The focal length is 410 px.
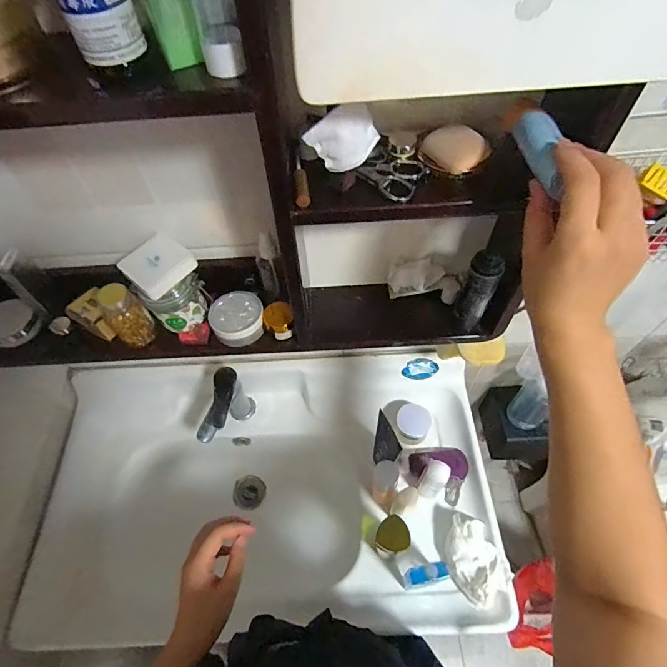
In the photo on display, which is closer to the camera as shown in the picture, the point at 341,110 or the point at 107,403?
the point at 341,110

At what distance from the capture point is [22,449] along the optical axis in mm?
650

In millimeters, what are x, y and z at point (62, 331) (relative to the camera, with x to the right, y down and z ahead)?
(-385, -2, 574)

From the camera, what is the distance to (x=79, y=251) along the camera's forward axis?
0.582 m

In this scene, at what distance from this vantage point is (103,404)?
0.831 m

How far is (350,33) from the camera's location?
0.879 ft

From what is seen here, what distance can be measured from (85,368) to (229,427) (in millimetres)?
313

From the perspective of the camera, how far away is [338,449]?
0.825m

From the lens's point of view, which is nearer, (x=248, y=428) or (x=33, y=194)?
(x=33, y=194)

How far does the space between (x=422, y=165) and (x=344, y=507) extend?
2.025ft

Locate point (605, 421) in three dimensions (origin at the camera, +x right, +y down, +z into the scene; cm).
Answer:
(20.7, 6.8, 31.2)

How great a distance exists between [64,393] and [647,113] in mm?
977

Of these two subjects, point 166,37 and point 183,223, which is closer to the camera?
point 166,37

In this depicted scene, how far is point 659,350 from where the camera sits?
2.799 ft

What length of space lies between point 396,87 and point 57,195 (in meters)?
0.453

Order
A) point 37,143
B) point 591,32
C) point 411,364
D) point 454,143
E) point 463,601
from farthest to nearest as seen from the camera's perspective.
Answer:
1. point 411,364
2. point 463,601
3. point 37,143
4. point 454,143
5. point 591,32

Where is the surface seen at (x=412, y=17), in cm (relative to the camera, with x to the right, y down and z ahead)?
(5.0, -20.0, 27.1)

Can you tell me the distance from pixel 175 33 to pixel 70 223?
0.352 meters

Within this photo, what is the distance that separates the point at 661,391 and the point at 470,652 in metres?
1.007

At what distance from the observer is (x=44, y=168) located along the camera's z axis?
490 mm

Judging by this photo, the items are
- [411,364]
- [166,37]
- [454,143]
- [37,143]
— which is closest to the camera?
[166,37]

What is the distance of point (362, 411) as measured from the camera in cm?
82.9

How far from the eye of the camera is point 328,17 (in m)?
0.258
